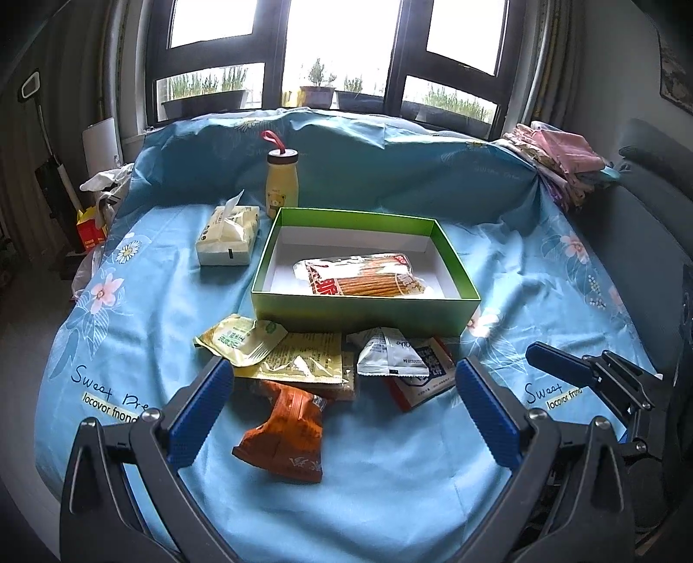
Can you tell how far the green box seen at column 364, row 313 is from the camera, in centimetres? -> The depth is 29.8 cm.
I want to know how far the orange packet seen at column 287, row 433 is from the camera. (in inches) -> The camera is 7.4 in from the orange packet seen at column 287, row 433.
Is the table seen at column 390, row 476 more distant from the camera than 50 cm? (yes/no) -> No.
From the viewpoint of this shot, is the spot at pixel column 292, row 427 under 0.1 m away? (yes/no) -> No.
